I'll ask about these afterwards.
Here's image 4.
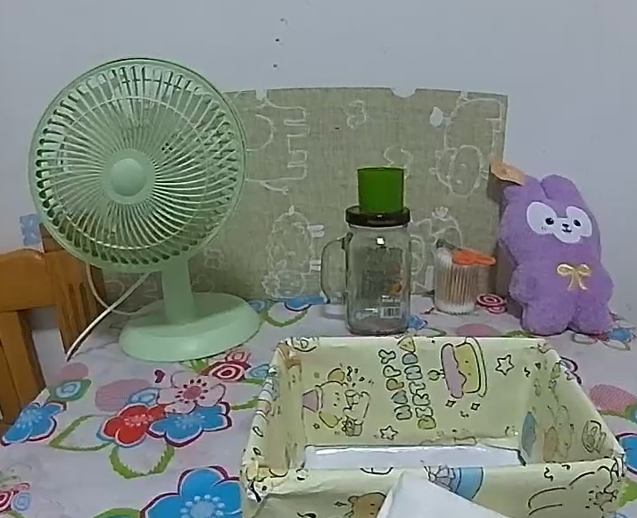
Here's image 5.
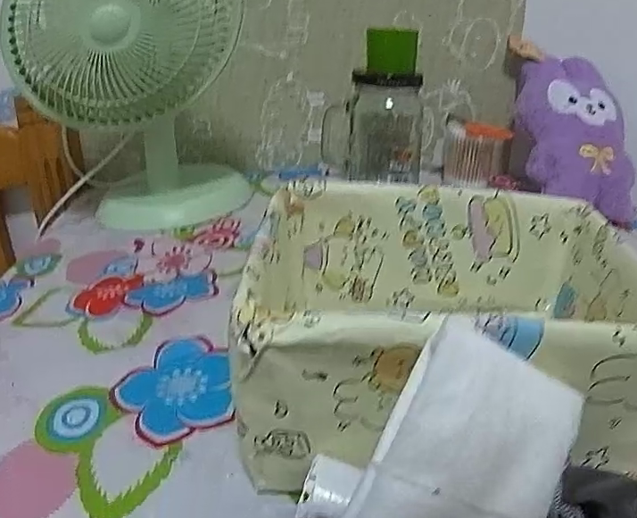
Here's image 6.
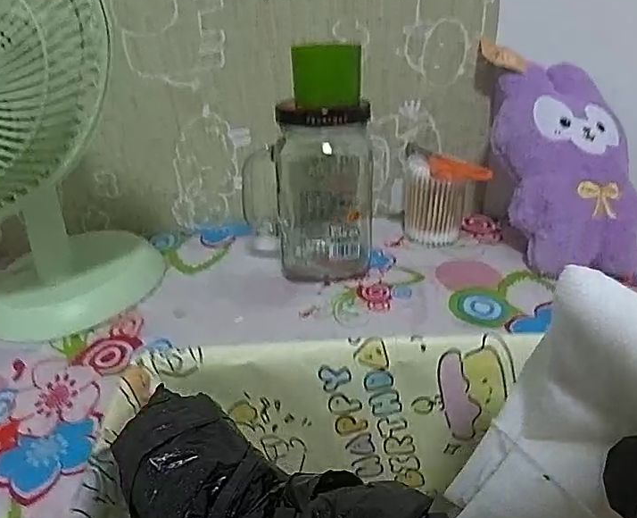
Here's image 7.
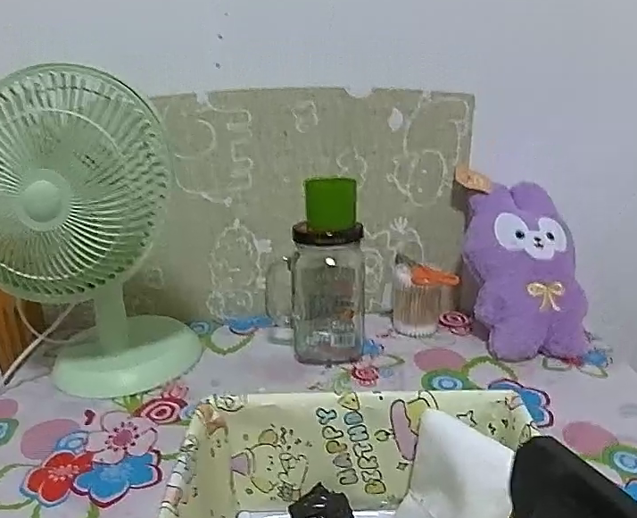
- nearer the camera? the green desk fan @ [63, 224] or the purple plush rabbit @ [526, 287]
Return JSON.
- {"result": "green desk fan"}
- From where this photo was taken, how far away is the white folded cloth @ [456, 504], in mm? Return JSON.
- {"result_mm": 268}
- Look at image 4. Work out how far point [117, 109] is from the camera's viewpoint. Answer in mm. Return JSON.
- {"result_mm": 476}
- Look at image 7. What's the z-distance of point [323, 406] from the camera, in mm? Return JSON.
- {"result_mm": 314}
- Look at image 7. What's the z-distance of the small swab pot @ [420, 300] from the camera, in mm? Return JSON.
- {"result_mm": 613}
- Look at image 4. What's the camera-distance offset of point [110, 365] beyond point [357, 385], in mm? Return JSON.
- {"result_mm": 195}
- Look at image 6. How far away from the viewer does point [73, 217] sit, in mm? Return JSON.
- {"result_mm": 547}
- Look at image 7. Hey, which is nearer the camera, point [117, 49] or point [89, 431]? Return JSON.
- {"result": "point [89, 431]"}
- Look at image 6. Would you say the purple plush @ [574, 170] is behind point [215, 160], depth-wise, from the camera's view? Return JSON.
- {"result": false}
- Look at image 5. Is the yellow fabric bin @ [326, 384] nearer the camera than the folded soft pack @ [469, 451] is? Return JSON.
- {"result": false}
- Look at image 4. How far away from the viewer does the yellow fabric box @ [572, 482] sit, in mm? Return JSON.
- {"result_mm": 229}
